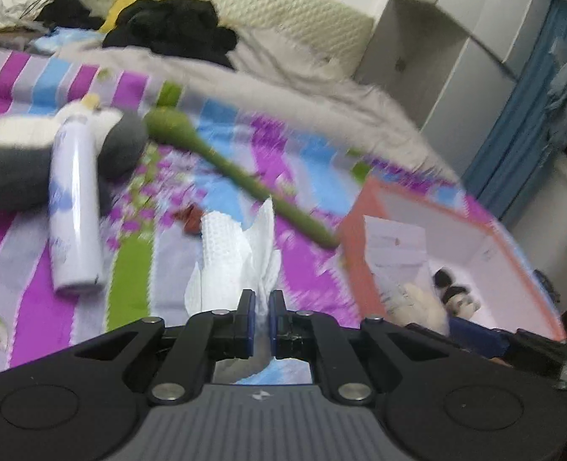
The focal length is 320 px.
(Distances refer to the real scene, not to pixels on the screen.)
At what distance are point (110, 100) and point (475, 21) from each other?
6.802ft

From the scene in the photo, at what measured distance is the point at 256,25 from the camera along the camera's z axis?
1.607 metres

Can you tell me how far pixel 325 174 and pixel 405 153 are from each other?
0.396 metres

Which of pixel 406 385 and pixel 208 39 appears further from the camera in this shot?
pixel 208 39

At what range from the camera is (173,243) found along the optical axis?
391mm

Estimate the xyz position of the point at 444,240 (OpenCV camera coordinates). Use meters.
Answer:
(0.325, 0.021, 0.581)

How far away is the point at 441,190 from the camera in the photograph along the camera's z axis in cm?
86.0

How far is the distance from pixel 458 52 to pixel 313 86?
4.369 ft

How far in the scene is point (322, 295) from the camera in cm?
41.3

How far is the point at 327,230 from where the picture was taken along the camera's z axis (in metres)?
0.505

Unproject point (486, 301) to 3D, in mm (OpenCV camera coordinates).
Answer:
(416, 144, 538)

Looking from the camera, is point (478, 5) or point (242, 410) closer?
point (242, 410)

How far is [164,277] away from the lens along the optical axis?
346 millimetres

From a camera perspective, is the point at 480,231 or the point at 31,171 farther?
the point at 480,231

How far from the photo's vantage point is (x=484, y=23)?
1391mm

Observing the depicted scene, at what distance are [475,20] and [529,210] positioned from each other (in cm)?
144.0

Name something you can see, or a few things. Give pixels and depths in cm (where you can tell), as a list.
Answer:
- long green plush stem (230,170): 53.7 cm
- white waffle cloth (230,263)
- striped bedspread (10,280): 24.3 cm
- white spray can (74,208): 27.7 cm

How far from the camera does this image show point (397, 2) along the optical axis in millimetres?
1647
